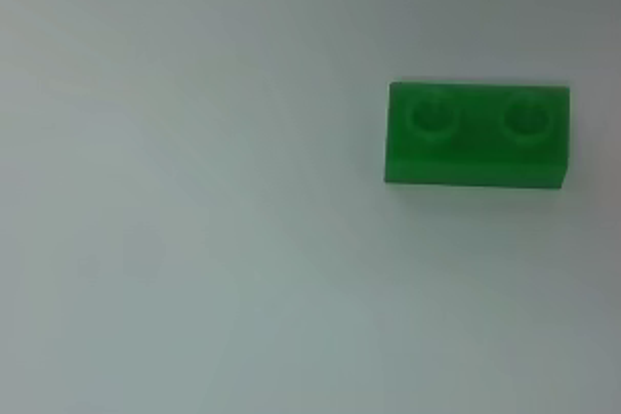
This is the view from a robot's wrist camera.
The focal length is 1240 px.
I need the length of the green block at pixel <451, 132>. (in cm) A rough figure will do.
Somewhere around 3cm.
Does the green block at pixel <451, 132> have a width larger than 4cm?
no
